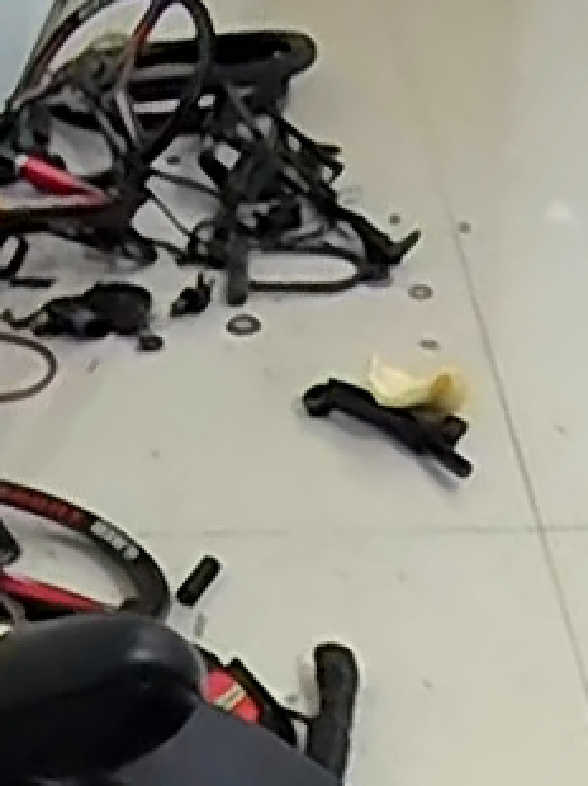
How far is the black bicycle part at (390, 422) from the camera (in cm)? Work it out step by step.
Edge pixels: (301, 396), (473, 466)
Actual size ≈ 22.6 cm
Size in pixels = √((473 − 301)² + (466 − 396)²) = 186 px
Focal length ≈ 1430 px
Depth = focal length × actual size / size in pixels = 1430 × 22.6 / 186 = 173.8 cm
